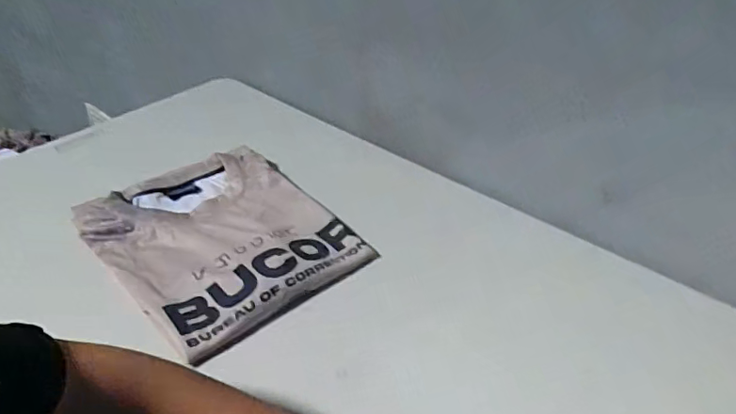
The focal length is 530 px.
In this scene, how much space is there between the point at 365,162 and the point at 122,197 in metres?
0.374

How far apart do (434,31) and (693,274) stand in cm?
48.5

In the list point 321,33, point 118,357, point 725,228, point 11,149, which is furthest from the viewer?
point 11,149

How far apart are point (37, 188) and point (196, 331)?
0.915 m

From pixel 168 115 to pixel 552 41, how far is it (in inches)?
27.45

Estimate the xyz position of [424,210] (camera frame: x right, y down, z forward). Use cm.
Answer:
(8.6, 0.5, 81.8)

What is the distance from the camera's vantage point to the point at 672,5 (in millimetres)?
536

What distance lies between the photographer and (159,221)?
2.087ft

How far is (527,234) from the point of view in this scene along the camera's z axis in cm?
71.7

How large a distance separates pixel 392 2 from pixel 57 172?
923mm

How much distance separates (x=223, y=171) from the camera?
2.424ft

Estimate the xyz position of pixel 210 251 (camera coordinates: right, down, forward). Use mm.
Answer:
(-181, 51, 610)

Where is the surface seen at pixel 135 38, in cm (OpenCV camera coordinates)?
(-56.4, -40.9, 128.5)

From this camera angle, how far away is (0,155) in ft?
3.901

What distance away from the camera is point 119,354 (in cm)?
38.5

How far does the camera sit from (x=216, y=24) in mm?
1049

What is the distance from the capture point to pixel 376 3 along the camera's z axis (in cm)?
61.1

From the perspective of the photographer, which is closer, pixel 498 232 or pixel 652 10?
pixel 652 10

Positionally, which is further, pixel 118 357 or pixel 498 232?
pixel 498 232

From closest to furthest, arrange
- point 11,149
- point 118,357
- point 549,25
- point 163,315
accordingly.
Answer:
point 118,357, point 163,315, point 549,25, point 11,149

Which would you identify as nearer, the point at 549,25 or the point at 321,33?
the point at 549,25

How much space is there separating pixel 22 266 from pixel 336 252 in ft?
3.335

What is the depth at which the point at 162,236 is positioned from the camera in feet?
2.049
